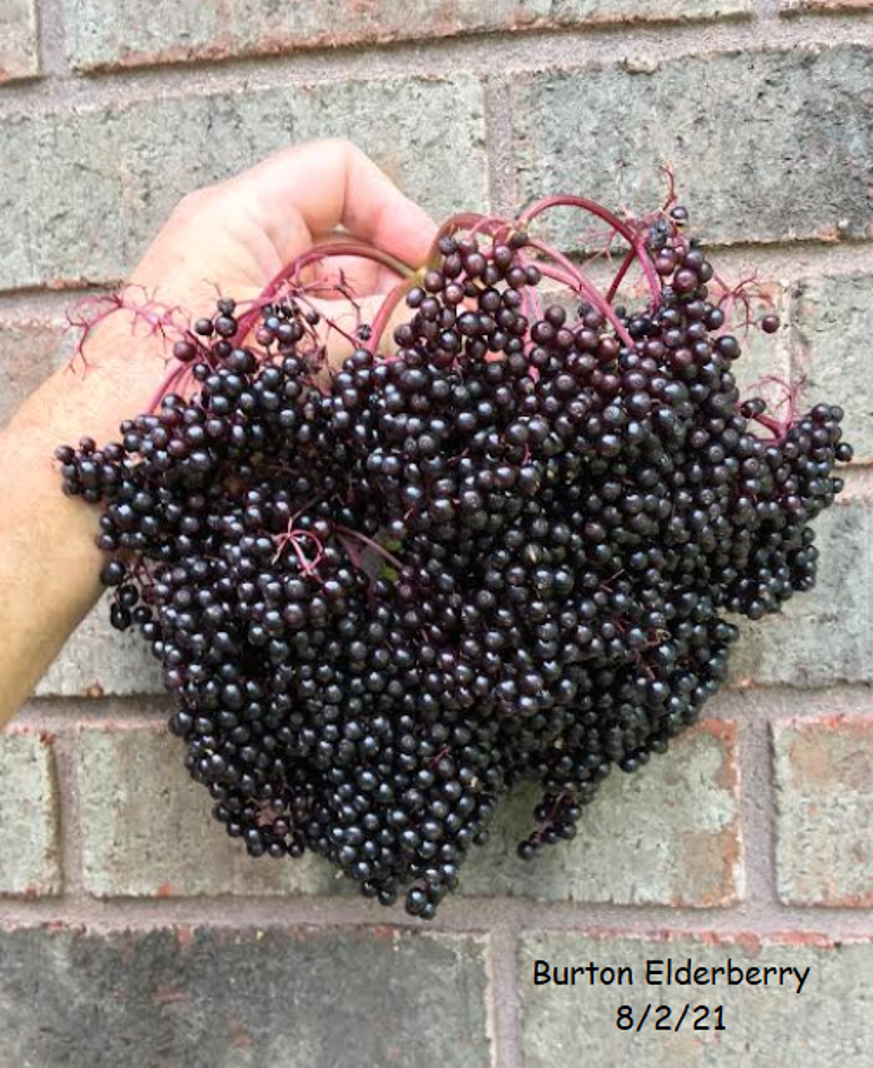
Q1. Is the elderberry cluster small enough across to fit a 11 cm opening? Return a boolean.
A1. false

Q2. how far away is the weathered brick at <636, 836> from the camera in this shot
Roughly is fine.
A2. 50 cm

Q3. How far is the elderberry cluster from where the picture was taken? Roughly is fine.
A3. 39 cm

